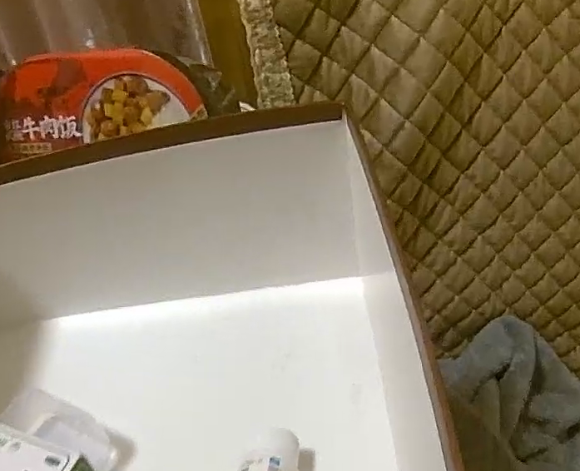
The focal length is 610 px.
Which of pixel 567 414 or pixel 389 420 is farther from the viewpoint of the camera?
pixel 567 414

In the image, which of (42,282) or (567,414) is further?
(567,414)

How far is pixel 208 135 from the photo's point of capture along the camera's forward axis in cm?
31.6

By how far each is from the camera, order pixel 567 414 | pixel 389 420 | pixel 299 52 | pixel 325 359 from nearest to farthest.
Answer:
pixel 389 420, pixel 325 359, pixel 299 52, pixel 567 414

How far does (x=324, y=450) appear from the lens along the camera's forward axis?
28.4 centimetres

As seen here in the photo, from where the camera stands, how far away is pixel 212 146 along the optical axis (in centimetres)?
31.8

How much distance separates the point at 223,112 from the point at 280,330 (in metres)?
0.153

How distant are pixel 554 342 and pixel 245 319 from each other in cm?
43.1

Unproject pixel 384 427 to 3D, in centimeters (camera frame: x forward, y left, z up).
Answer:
(29.0, -4.7, -9.0)

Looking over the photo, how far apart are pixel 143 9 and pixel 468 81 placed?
102.0 cm

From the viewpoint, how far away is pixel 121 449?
0.295m

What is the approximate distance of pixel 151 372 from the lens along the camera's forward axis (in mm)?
335

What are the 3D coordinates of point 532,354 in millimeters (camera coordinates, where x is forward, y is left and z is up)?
(562, -236, -101)

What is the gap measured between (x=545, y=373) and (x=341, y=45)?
0.356 meters

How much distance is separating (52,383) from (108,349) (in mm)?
39

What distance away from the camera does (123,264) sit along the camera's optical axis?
1.175 ft

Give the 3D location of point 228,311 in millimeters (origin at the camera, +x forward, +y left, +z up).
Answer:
(366, 36, -45)

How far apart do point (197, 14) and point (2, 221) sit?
272mm

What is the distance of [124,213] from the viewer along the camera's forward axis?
0.336 m

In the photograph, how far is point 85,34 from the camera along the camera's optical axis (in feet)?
4.079

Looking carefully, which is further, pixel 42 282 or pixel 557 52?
pixel 557 52

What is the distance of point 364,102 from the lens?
497mm

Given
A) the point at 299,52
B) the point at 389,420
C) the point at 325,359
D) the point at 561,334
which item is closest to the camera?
the point at 389,420
